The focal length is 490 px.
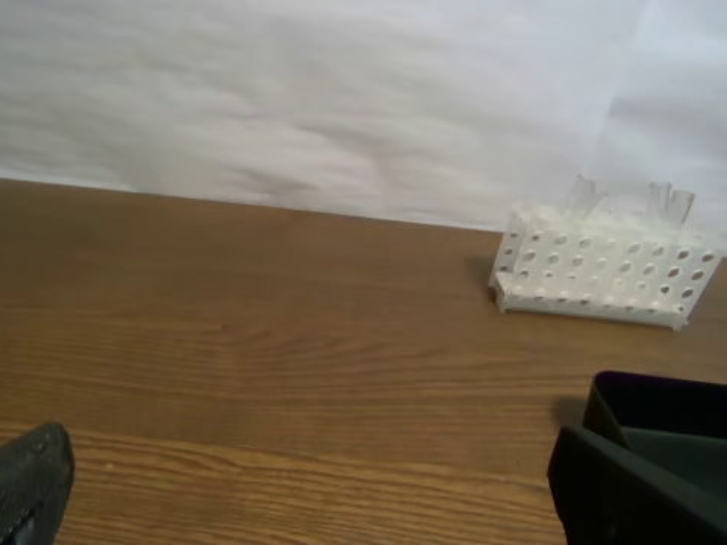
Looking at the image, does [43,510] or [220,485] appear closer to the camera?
[43,510]

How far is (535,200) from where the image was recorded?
64.3 cm

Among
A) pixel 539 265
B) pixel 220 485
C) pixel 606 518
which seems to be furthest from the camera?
pixel 539 265

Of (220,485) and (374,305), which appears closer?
(220,485)

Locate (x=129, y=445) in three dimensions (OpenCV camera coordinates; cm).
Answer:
(-14.5, 10.7, 28.8)

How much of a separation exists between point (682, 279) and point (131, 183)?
0.621 meters

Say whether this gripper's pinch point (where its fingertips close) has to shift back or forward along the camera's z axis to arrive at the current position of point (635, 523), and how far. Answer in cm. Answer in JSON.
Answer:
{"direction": "back", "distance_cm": 2.2}

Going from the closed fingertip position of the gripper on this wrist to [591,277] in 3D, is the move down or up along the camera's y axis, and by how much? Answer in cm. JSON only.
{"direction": "up", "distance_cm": 3.1}

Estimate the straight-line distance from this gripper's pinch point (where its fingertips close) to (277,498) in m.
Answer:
0.208

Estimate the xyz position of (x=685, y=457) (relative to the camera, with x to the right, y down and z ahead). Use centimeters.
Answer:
(21.5, 12.5, 35.5)

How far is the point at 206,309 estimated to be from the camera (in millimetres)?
421

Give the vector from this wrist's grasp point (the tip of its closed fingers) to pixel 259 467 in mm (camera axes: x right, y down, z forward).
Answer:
(-53, 83, 197)

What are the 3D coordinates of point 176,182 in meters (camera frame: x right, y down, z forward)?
(-0.245, -0.118, 0.618)

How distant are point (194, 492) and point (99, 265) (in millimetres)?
281

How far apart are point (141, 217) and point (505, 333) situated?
0.420 m

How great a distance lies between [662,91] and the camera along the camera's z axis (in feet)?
1.921

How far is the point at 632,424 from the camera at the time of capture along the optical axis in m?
0.363

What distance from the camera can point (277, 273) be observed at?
0.494 m

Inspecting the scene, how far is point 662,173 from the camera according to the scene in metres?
0.631

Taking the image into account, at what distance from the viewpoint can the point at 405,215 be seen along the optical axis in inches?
25.51

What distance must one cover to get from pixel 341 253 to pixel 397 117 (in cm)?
17.8

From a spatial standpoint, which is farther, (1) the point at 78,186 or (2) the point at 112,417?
(1) the point at 78,186

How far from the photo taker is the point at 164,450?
0.952ft

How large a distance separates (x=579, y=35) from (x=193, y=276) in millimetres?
481

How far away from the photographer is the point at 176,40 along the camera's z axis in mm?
537

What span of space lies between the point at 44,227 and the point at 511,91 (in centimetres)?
54.4

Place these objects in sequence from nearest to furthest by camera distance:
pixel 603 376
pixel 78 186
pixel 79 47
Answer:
pixel 603 376
pixel 79 47
pixel 78 186
